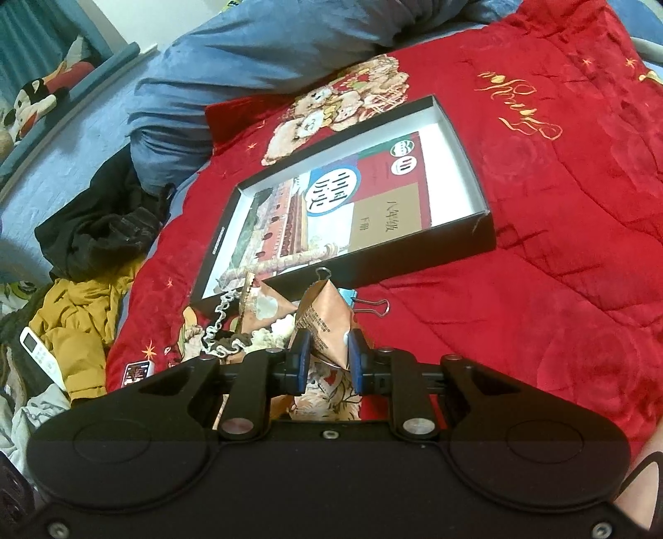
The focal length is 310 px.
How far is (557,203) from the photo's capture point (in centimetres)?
19.6

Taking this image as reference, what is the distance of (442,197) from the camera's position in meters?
0.267

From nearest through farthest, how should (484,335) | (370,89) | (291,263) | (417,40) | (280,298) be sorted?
(484,335)
(280,298)
(291,263)
(370,89)
(417,40)

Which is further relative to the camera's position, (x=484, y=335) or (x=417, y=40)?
(x=417, y=40)

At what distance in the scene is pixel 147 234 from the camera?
65.3cm

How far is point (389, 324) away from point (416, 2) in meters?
0.660

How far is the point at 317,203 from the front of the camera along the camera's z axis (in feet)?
1.204

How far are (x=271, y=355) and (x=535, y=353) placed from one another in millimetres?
164

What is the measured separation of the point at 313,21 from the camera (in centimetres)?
48.6

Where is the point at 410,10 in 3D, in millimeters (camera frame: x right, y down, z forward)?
(172, -544, 486)

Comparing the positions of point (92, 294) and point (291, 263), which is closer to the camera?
point (291, 263)

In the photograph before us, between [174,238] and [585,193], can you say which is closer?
[585,193]

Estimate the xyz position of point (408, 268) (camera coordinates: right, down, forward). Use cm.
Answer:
(6.2, 0.6, 24.1)

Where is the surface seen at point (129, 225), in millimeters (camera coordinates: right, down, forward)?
(-501, -90, 651)

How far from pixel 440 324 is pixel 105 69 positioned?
1.220m

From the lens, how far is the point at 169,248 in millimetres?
512

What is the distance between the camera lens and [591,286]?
0.151 metres

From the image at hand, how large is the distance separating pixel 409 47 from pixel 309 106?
0.262 m

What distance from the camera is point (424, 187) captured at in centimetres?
28.6

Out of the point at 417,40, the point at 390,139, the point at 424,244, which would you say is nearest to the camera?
the point at 424,244

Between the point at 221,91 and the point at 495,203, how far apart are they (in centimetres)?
64.0

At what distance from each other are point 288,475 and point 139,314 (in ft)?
1.633

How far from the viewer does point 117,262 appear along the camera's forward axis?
0.573m
